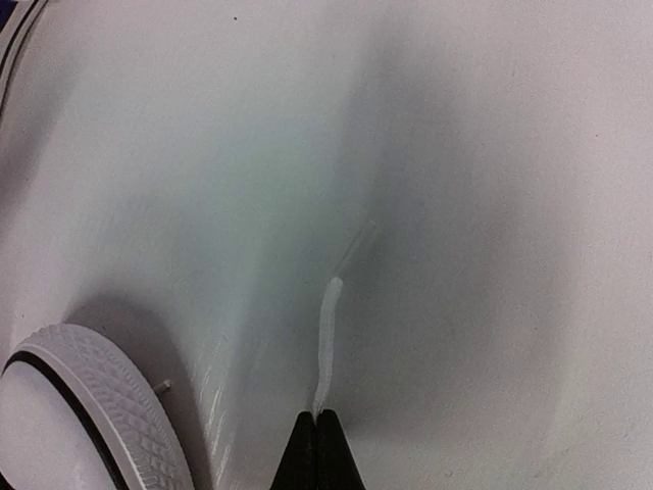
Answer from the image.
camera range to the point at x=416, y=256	9.7 cm.
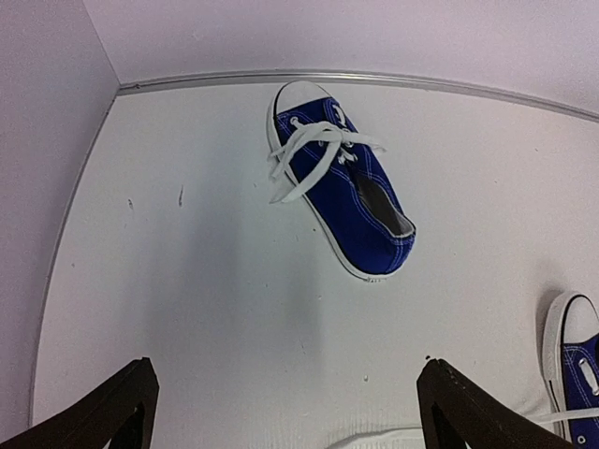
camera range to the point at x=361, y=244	25.9 cm.
